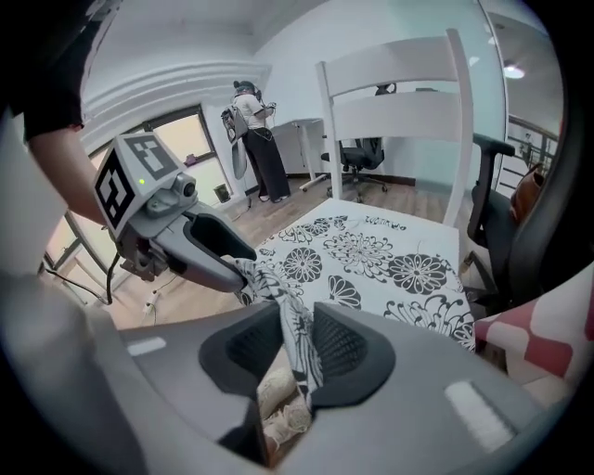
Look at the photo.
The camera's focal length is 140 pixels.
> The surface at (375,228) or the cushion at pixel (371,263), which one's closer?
cushion at pixel (371,263)
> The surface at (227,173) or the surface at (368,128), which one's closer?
surface at (368,128)
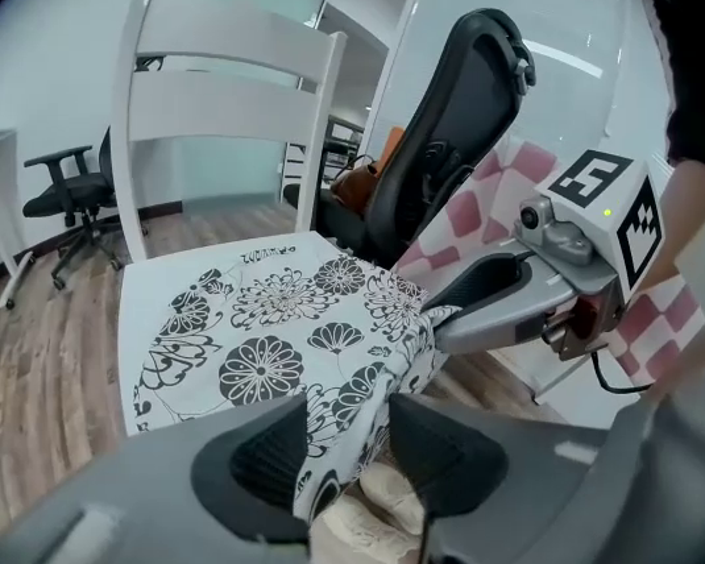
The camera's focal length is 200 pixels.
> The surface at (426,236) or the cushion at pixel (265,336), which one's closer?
cushion at pixel (265,336)
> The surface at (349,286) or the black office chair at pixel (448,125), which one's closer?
surface at (349,286)
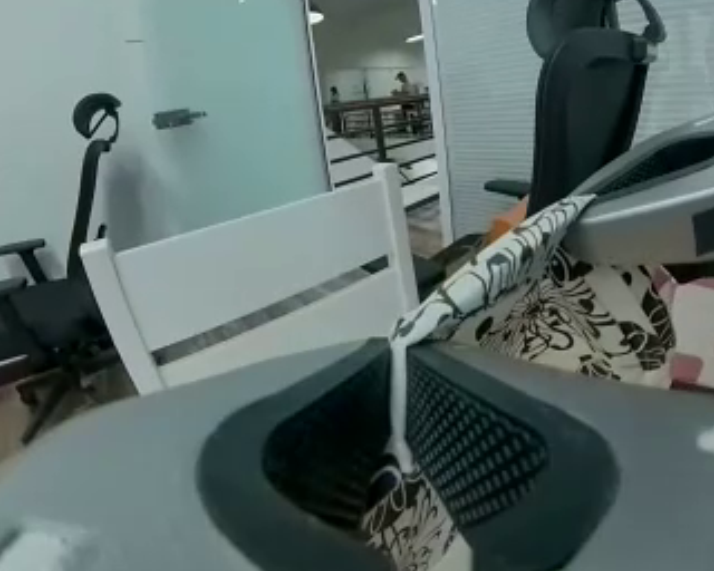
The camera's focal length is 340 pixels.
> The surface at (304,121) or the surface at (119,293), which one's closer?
surface at (119,293)
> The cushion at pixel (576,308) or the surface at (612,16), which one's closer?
cushion at pixel (576,308)
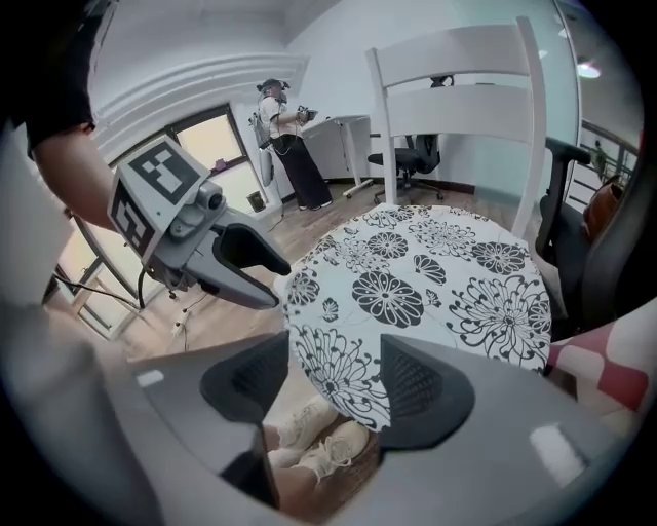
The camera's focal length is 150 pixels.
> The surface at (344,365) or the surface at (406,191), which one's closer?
surface at (344,365)
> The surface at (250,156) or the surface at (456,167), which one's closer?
surface at (456,167)
